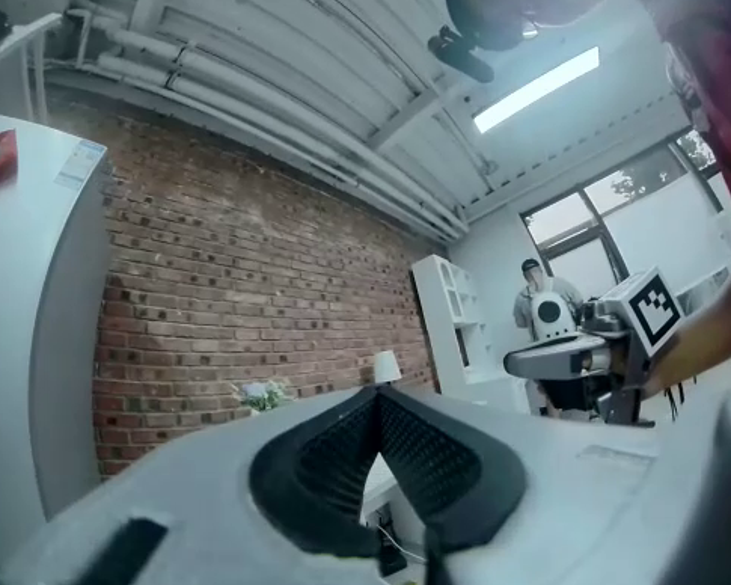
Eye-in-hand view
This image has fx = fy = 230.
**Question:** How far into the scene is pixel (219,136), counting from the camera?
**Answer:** 1.15m.

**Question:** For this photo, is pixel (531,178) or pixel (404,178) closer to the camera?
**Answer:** Pixel (404,178).

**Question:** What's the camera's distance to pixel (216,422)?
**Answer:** 0.77m.

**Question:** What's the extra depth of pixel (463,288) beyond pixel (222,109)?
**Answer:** 1.36m.

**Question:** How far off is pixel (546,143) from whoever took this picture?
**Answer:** 1.96m.

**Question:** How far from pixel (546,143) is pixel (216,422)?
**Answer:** 3.77m.

